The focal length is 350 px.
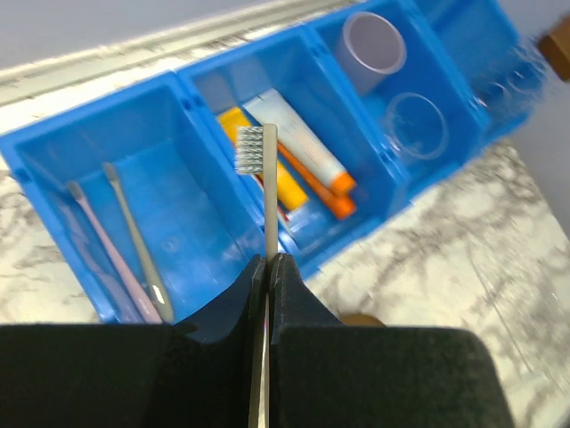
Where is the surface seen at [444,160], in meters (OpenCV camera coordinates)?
(0.217, -0.080, 0.481)

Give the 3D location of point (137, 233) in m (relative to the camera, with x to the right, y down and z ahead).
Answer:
(-0.162, 0.016, 0.374)

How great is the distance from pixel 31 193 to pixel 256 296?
25.4 centimetres

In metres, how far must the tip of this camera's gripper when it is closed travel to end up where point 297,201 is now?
0.270

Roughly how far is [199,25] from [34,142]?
0.936 feet

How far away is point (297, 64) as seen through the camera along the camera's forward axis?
39.6 centimetres

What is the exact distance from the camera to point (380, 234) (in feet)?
1.563

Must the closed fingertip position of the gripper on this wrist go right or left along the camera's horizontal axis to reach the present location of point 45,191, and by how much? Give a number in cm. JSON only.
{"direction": "left", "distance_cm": 19.0}

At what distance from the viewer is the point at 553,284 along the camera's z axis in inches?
21.74

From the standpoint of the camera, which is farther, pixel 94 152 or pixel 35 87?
pixel 35 87

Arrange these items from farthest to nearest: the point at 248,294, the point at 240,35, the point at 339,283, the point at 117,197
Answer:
1. the point at 240,35
2. the point at 339,283
3. the point at 117,197
4. the point at 248,294

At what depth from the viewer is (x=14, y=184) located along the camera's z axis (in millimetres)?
359

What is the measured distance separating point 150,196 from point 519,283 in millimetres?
544

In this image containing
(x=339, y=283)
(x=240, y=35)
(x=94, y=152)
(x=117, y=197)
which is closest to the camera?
(x=94, y=152)

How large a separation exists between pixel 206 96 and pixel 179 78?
2.16 inches

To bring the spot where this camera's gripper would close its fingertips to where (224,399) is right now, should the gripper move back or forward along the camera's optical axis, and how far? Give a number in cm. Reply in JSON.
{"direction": "back", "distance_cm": 9.3}

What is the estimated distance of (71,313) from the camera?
351mm

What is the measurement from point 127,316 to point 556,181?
0.689m

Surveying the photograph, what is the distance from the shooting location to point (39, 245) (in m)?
0.355

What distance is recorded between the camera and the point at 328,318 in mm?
80

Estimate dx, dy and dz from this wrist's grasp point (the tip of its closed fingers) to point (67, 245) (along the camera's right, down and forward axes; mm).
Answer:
(-161, 2, 115)

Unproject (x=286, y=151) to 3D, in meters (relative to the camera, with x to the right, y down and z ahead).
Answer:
(-0.002, -0.084, 0.437)

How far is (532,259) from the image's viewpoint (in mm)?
550

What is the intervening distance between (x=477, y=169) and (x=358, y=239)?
288mm

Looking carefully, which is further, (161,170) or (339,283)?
(339,283)

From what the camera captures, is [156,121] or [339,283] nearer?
[156,121]

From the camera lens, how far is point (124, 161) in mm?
390
